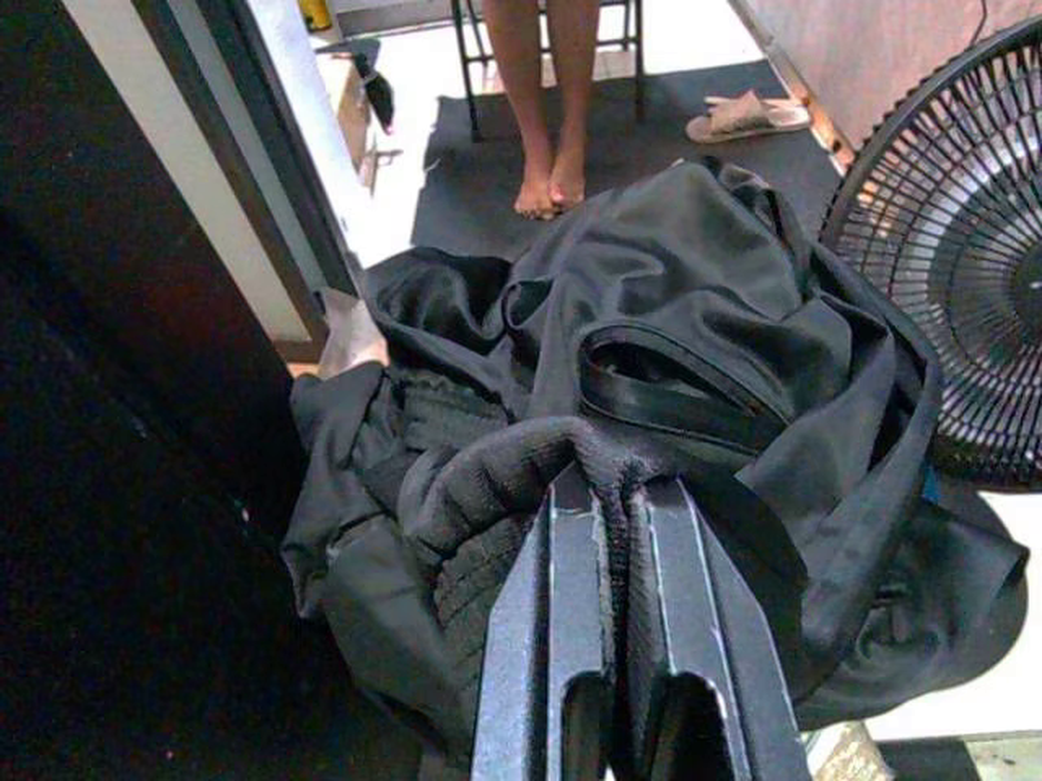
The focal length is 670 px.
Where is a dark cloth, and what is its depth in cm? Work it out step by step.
Pixel: (674, 334)
Endpoints: (297, 591), (938, 388)
Apparent size = √((938 - 297)² + (591 - 388)²) = 672 px
Actual size ≈ 30.9 cm
Distance = focal length × actual size / apparent size = 670 × 30.9 / 672 = 30.8 cm
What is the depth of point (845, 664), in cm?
25.9
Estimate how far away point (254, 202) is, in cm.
91.6
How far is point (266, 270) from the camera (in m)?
0.996
